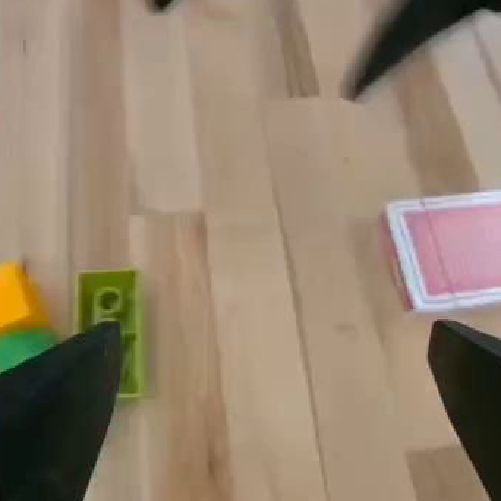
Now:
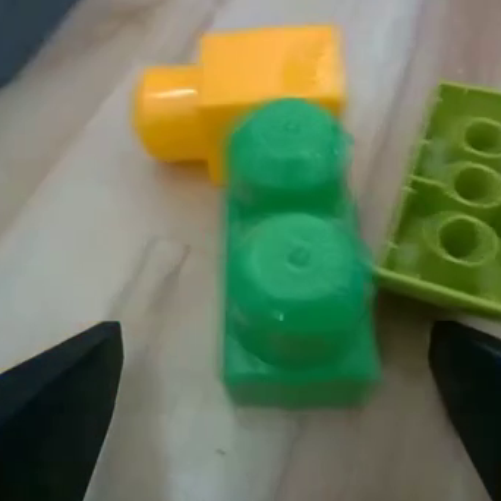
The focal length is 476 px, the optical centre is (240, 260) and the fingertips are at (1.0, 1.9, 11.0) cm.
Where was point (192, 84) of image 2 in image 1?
out of view
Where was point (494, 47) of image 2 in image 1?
[116, 200]
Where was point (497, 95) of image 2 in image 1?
[110, 272]
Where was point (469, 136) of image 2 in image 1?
[101, 301]
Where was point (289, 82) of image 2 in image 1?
[0, 313]
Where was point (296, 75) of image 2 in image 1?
[4, 308]
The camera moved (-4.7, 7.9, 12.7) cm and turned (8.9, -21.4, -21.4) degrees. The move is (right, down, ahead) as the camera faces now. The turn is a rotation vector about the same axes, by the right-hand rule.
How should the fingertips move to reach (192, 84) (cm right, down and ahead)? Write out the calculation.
Same point in image 1: out of view, so can't triangulate
Depth ≈ 12.8 cm
Right of the camera = (x − centre x) × depth ÷ focal length = (192 − 240) × 12.8 ÷ 476 = -1.3 cm
Down from the camera = (y − centre y) × depth ÷ focal length = (84 − 260) × 12.8 ÷ 476 = -4.7 cm
From the fingertips = (right, down, depth) − fingertips = (-1.3, -4.7, 12.8) − (1.0, 1.9, 11.0) = (-2.3, -6.6, 1.8) cm
Between the fingers? no
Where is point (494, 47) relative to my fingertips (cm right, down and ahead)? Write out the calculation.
Same point in image 1: (116, 200)
Lens distortion: small
Corrected for the turn = (116, 200) rotated by (-8.9, 21.4, 21.4) degrees = (309, 267)
Shift in y = 267 − 47 = 220 px
Pixels from centre = 267 − 260 = 7 px
Depth = (focal length × move down − pixels from centre × move ahead) ÷ shift = (476 × 7.9 − 7 × 12.7) ÷ 220 = (3760.4 − 88.9) ÷ 220 = 3671.5 ÷ 220 = 16.7 cm
Right of the camera ≈ 9.0 cm
Down from the camera ≈ -7.6 cm
From the fingertips = (right, down, depth) − fingertips = (9.0, -7.6, 16.7) − (1.0, 1.9, 11.0) = (8.0, -9.5, 5.7) cm
Between the fingers? no
